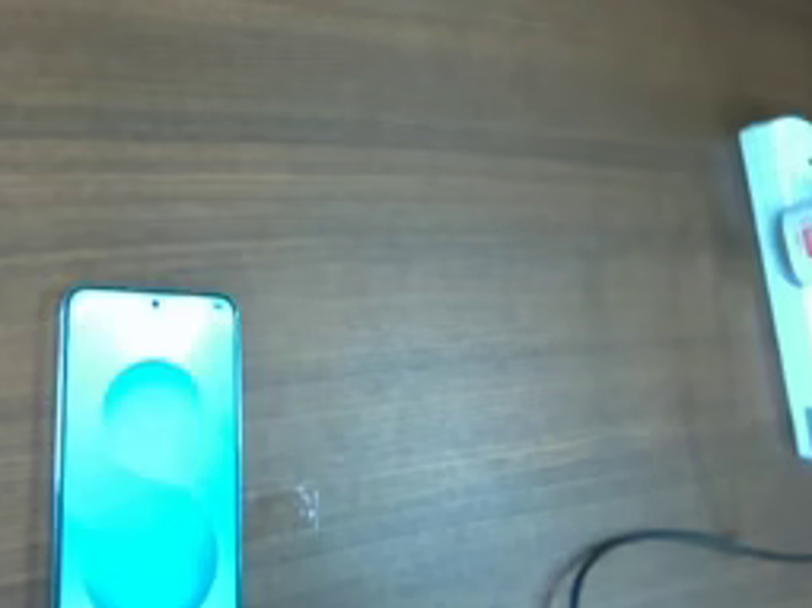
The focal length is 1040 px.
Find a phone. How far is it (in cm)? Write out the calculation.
Pixel: (148, 475)
Edge pixels: (55, 506), (240, 506)
Size in the image = 240 − 55 = 185 px
True size ≈ 6.8 cm
Depth = focal length × true size ÷ size in the image = 1040 × 6.8 ÷ 185 = 38.2 cm
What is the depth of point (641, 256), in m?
0.563
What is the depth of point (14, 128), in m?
0.378
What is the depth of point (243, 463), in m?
0.399
